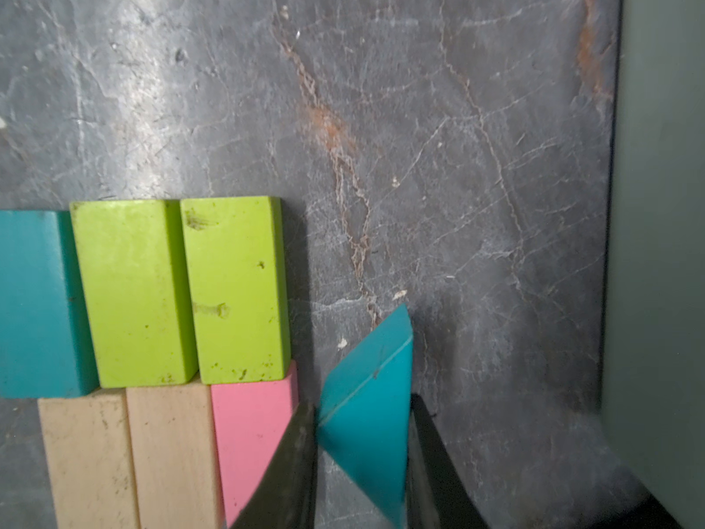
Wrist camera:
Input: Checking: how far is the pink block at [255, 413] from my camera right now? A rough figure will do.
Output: Around 11 centimeters.
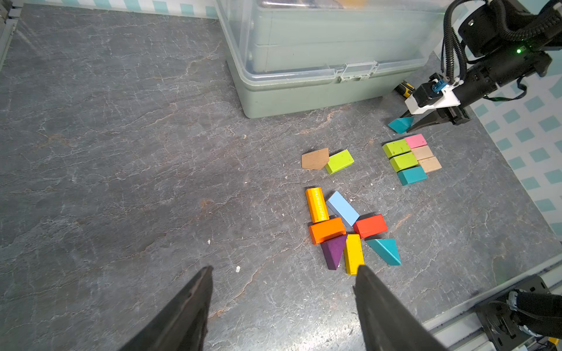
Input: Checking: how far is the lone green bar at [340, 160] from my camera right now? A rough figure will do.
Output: Around 40 centimeters.
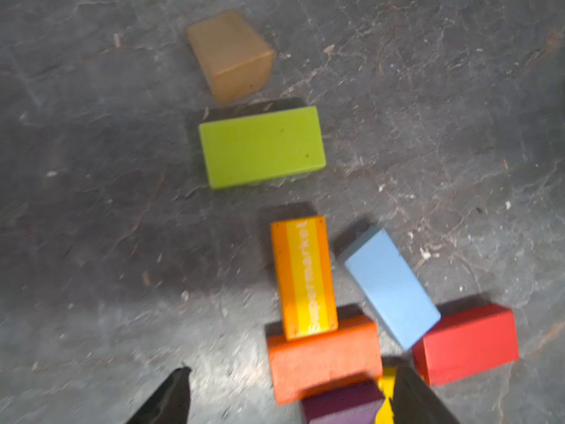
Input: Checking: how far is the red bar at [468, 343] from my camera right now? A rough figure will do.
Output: Around 17 centimeters.
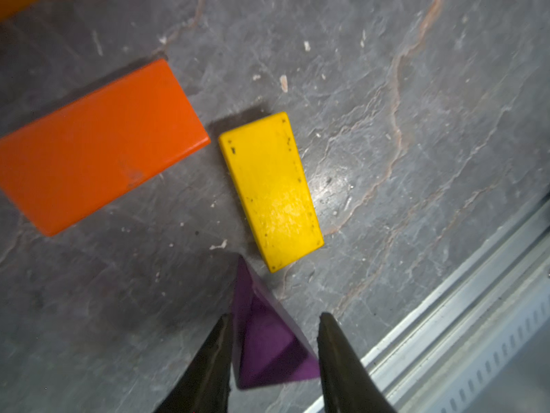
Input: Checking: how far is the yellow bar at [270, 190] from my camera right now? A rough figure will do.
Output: Around 9 centimeters.
